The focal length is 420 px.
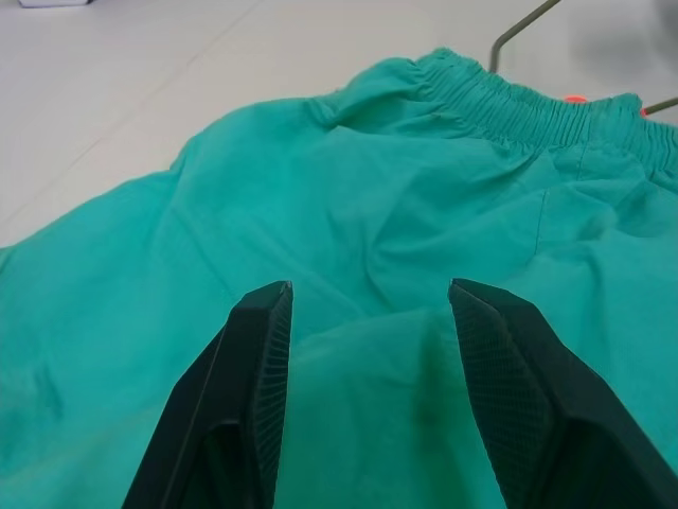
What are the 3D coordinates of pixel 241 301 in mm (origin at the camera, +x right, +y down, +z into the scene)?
(-20, 9, 84)

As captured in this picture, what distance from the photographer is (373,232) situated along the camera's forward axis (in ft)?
0.546

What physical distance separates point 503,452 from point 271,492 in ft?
0.132

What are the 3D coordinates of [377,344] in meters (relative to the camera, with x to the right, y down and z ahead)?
(0.010, 0.024, 0.116)

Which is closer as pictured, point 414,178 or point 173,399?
point 173,399

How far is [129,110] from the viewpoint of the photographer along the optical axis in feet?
1.021

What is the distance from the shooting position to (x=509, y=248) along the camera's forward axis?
0.159 metres

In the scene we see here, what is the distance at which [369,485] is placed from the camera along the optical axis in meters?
0.095

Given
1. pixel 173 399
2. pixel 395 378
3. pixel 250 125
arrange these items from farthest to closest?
pixel 250 125, pixel 395 378, pixel 173 399

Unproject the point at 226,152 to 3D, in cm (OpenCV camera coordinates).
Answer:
(-5.5, -5.1, 20.4)

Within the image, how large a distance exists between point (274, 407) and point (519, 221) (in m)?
0.124

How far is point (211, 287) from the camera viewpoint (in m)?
0.168

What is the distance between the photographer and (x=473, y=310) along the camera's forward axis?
86 mm

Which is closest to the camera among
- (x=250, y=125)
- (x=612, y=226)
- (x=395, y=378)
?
(x=395, y=378)

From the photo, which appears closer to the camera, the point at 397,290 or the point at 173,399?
the point at 173,399

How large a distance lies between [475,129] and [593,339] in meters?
0.117

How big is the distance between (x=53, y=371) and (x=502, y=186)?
7.35 inches

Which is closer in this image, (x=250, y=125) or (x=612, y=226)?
(x=612, y=226)

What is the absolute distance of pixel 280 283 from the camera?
9.7 cm

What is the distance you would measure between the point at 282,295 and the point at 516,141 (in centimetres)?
14.8

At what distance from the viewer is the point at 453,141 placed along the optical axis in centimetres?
18.8

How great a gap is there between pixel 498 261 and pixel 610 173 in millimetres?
64

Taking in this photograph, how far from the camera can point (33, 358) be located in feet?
0.507
